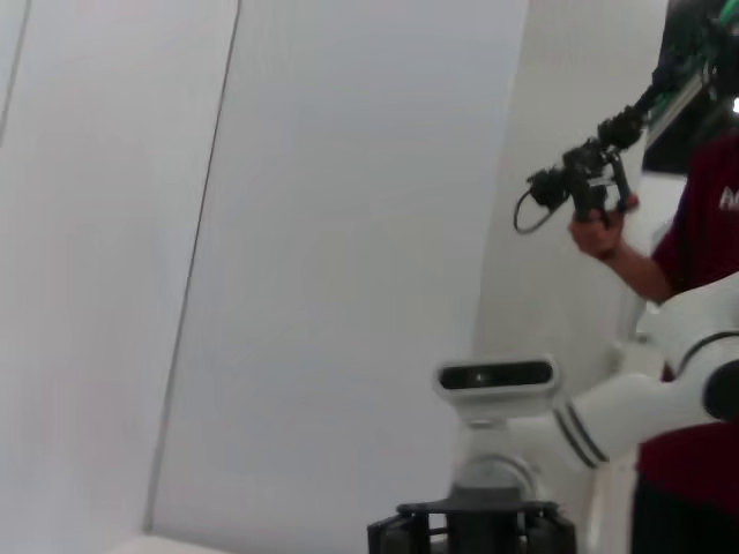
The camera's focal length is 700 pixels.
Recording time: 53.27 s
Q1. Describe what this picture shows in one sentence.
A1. A white robot arm with a camera and a black gripper is in front of pale wall panels, while a person at the right holds a black handheld device.

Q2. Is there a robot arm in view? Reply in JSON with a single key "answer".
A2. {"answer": "yes"}

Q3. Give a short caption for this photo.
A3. Robot arm beside a person

Q4. From this vantage point, how far off is the dark red shirt near <695, 237>?
A4. 1151 mm

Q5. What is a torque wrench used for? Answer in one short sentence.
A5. A torque wrench is used to tighten a bolt or nut to a set torque.

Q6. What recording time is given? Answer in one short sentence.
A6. The recording time given is 53.27 s.

